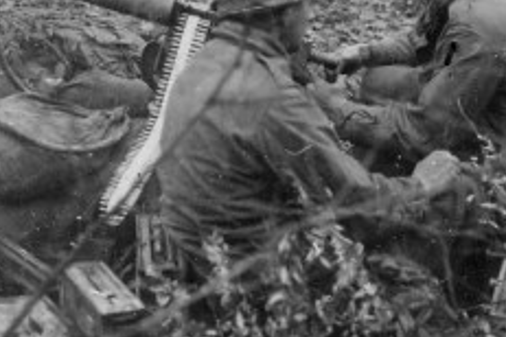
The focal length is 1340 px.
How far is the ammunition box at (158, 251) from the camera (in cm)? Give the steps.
Endpoints: (156, 212), (158, 282)
Physical size ≈ 27.1 cm
Size in pixels = √((158 − 156)² + (282 − 212)²) = 70 px
Distance from the camera = focal length × physical size / size in pixels = 1340 × 27.1 / 70 = 518.8 cm
